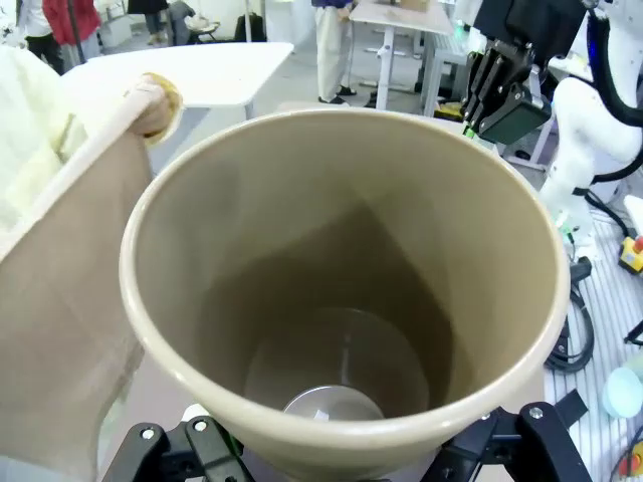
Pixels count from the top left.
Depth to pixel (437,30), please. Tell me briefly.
Along the camera's viewing axis, pixel (437,30) is 1.7 m out.
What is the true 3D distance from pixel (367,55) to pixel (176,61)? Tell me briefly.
Measured in 3D, the distance from pixel (367,55) to pixel (176,61) is 2.8 m.
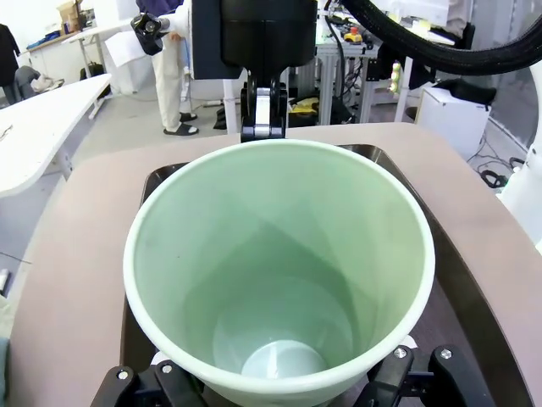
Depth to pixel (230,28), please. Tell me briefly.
Along the camera's viewing axis, pixel (230,28) is 0.2 m out.
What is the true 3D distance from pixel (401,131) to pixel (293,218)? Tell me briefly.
Measured in 3D, the distance from pixel (401,131) to pixel (293,218) is 0.4 m.
